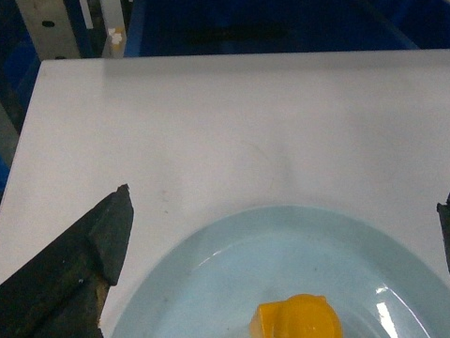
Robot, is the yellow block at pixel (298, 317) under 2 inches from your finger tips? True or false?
false
